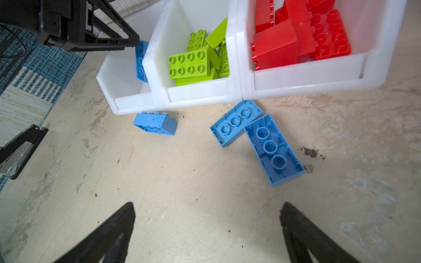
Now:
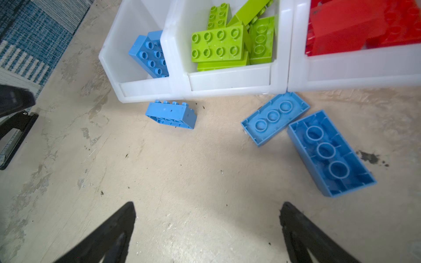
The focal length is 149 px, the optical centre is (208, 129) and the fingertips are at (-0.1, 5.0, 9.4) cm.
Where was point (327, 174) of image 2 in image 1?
[272, 166]
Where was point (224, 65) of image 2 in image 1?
[195, 80]
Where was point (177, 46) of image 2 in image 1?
[155, 67]
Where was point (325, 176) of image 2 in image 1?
[271, 168]
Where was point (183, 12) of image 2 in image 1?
[161, 39]
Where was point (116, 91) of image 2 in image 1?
[111, 105]
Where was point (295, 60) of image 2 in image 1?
[243, 74]
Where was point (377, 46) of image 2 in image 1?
[313, 60]
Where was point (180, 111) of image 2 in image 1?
[160, 120]
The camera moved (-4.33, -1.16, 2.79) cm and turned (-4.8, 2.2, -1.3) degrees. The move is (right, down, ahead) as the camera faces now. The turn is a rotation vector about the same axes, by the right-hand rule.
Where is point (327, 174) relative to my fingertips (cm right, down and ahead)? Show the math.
Match in image 1: (272, 166)
Lens distortion: small
Without the rotation = (272, 166) rotated by (4.8, -2.2, 1.3) degrees = (264, 154)
Shift in x = 264 − 327 = -63 px
Pixels from centre = 264 − 208 = 56 px
Depth = (focal length × move right − pixels from centre × move ahead) ÷ shift = (149 × (-4.33) − 56 × 2.79) ÷ (-63) = (-645.17 − 156.24) ÷ (-63) = -801.41 ÷ (-63) = 12.7 cm
Right of the camera ≈ 10.2 cm
Down from the camera ≈ 3.6 cm
Offset = (right, down, depth) − fingertips = (10.2, 3.6, 12.7) − (-0.1, 5.0, 9.4) = (10.3, -1.4, 3.3) cm
Between the fingers? no
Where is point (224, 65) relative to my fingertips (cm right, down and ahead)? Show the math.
Match in image 1: (195, 80)
Lens distortion: small
Without the rotation = (195, 80) rotated by (4.8, -2.2, 1.3) degrees = (190, 65)
Shift in x = 190 − 224 = -34 px
Pixels from centre = 190 − 208 = -18 px
Depth = (focal length × move right − pixels from centre × move ahead) ÷ shift = (149 × (-4.33) − (-18) × 2.79) ÷ (-34) = (-645.17 − (-50.22)) ÷ (-34) = -594.95 ÷ (-34) = 17.5 cm
Right of the camera ≈ 1.9 cm
Down from the camera ≈ -7.1 cm
Offset = (right, down, depth) − fingertips = (1.9, -7.1, 17.5) − (-0.1, 5.0, 9.4) = (2.0, -12.1, 8.1) cm
Between the fingers? no
